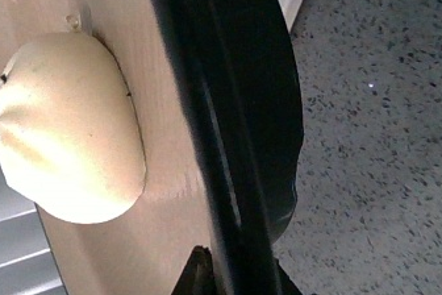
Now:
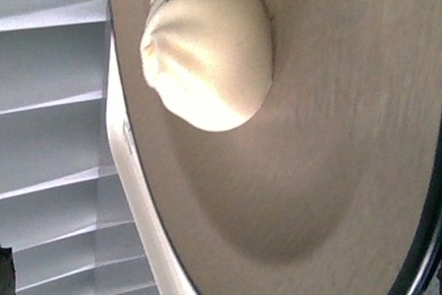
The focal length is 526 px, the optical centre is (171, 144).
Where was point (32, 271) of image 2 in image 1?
[18, 245]
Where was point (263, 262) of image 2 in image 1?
hidden
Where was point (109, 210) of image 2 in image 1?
hidden
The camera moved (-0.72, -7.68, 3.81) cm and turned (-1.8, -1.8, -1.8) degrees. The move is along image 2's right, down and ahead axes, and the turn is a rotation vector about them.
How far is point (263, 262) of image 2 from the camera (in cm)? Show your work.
In image 1: hidden, so can't triangulate
Depth by eye ≈ 18.1 cm
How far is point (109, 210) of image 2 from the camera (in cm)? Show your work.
In image 1: hidden, so can't triangulate
Depth by eye ≈ 68.6 cm
